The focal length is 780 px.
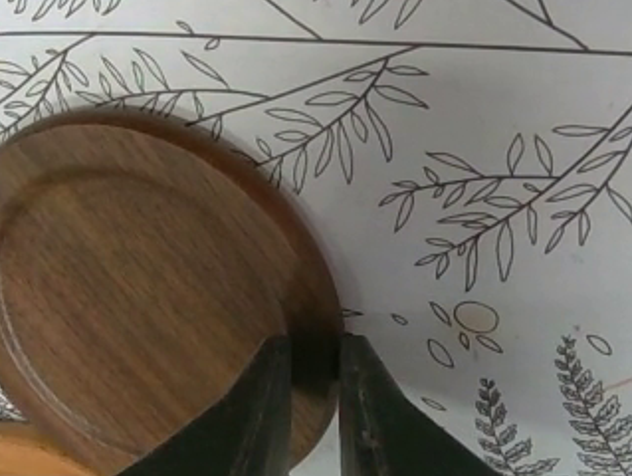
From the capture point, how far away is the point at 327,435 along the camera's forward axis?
0.166 meters

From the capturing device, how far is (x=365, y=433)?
3.76 inches

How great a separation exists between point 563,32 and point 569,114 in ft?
0.042

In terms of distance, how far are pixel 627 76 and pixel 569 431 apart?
67mm

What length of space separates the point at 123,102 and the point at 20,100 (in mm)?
24

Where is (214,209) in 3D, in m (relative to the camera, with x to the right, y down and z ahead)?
(-0.019, -0.005, 0.144)

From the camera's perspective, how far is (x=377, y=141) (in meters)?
0.136

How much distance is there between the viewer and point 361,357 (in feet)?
0.424

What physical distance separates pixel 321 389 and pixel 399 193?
0.043 metres

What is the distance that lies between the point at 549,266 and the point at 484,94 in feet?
0.106

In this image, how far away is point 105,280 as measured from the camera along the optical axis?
15.9cm

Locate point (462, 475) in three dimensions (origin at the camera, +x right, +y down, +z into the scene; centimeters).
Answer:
(1.5, 2.5, 8.1)

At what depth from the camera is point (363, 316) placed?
0.151m

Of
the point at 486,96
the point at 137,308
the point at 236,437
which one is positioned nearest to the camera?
the point at 236,437

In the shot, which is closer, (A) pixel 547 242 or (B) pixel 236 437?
(B) pixel 236 437

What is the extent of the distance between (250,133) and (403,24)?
3.5cm

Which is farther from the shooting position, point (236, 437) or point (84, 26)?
point (84, 26)

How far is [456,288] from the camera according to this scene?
14.2 cm

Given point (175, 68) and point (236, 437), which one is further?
point (175, 68)

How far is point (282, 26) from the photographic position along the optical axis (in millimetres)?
133

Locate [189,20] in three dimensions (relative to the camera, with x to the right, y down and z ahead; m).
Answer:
(-0.022, -0.038, 0.138)

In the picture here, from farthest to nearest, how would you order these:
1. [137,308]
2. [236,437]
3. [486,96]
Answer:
[137,308], [486,96], [236,437]

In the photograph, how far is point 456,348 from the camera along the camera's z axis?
147 mm
